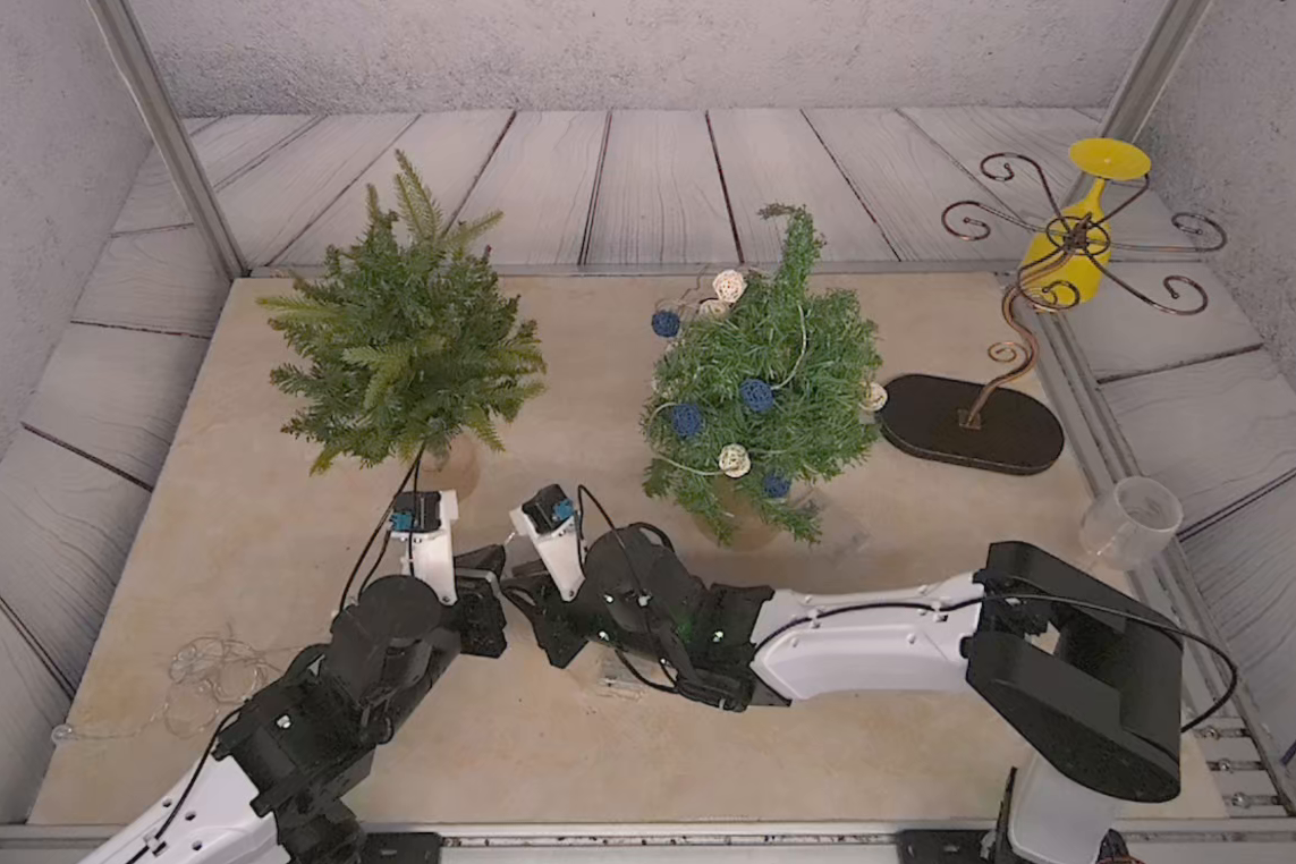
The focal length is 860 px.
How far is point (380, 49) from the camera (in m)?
1.02
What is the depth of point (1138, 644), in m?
0.48
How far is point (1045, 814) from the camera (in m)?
0.58
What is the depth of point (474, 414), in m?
0.82
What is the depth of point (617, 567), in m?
0.65
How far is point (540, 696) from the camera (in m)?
0.85
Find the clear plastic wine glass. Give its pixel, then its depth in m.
(1143, 513), 0.781 m
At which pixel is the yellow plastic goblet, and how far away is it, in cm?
(1066, 261), 83.9 cm
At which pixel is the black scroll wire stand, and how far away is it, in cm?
(1077, 250), 82.3 cm
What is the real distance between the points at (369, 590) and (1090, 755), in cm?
44.9
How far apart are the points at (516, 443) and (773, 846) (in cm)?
50.0
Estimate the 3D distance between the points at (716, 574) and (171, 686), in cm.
56.6
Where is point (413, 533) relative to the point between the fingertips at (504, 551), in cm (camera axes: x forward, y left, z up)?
-11.8, 5.9, 4.4
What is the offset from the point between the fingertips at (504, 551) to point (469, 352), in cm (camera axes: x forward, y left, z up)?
2.4, 3.5, 18.4
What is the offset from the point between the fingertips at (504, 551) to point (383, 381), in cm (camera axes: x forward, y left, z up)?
-5.0, 9.9, 16.0
